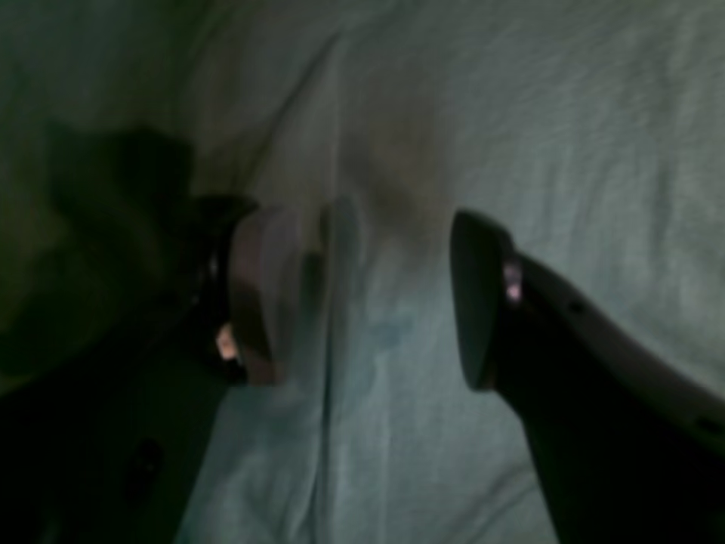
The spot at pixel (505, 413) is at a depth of 201 mm.
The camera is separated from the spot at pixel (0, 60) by 146 mm.
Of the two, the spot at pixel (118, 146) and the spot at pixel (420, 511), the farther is the spot at pixel (420, 511).
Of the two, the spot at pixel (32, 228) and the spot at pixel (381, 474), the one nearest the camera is the spot at pixel (32, 228).
